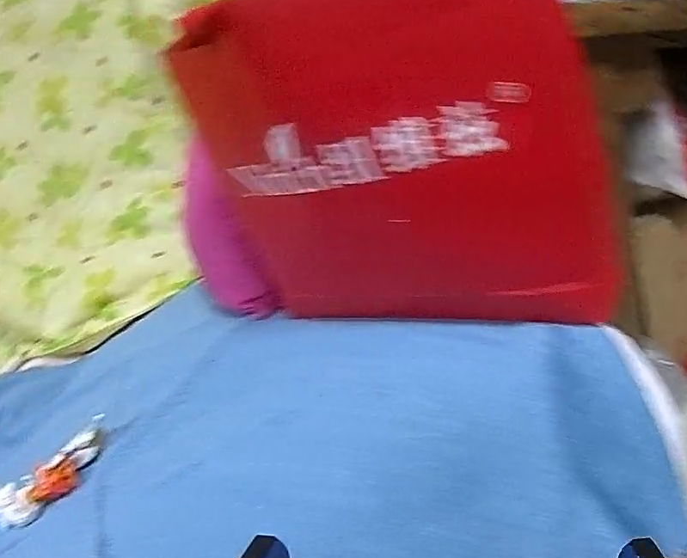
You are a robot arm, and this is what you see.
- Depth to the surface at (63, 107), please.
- About 1089 millimeters.
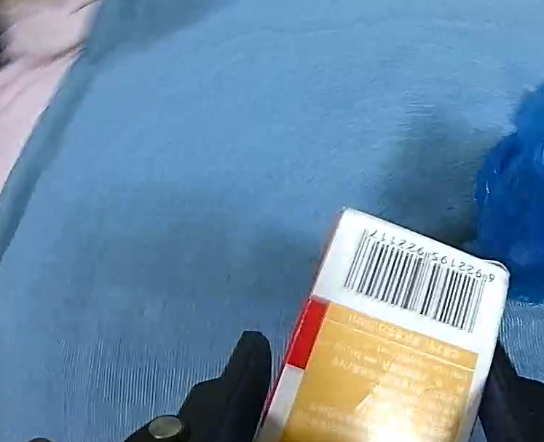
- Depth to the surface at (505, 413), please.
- About 75 millimeters.
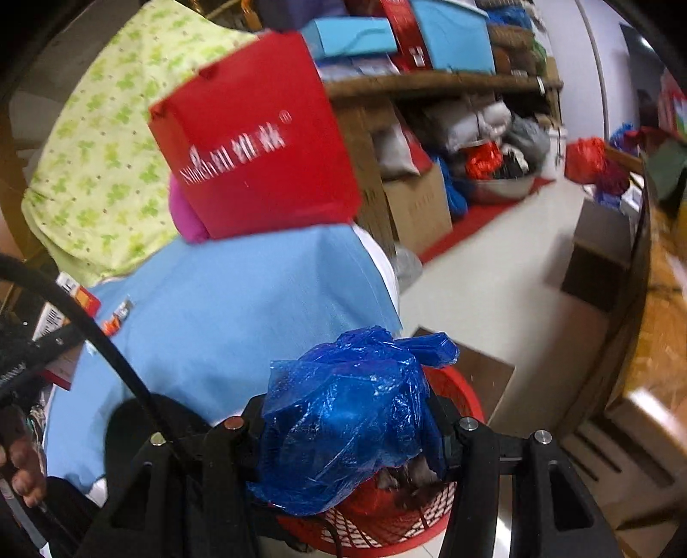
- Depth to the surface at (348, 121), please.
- About 520 millimeters.
